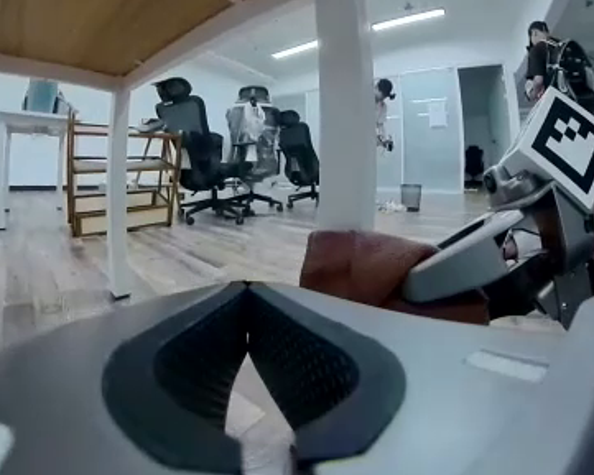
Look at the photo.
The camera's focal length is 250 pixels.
Tell me the distance between the camera and point (282,278). Measure in meters. 1.015 metres
distance from camera to point (451,58)? Measure in meters. 3.597 metres
Could you check which is nearer to the camera, point (185,184) or point (170,0)? point (170,0)
how far between point (185,184) and point (170,0)
Measure in meters. 1.591 metres
What is the distance between point (392,189) and point (451,58), measured point to point? Measure in meters. 2.756 metres
Please report the distance between the lens and point (338,32). Measure in meters. 0.212 metres
depth of point (106,51)
Measure in meters. 0.362 metres
